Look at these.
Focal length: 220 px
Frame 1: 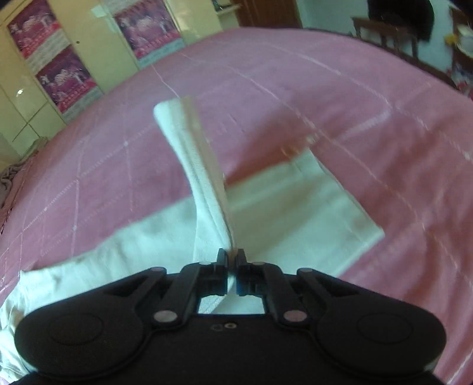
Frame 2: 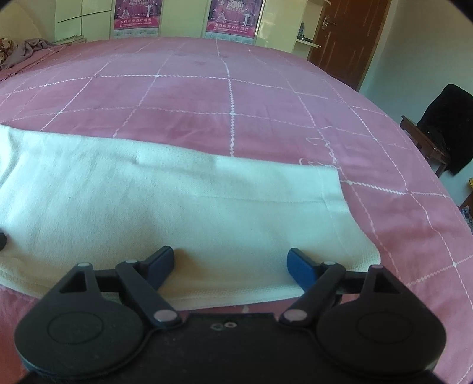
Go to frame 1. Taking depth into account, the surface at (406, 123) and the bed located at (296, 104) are 19.2 cm apart.
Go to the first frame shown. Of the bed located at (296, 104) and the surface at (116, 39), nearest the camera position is the bed located at (296, 104).
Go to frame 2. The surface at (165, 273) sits 12.1 cm from the camera.
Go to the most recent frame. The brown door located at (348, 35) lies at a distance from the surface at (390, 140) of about 236.1 cm.
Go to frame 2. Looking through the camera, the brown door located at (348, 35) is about 168.6 cm away.
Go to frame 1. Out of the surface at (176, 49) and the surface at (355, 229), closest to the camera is the surface at (355, 229).
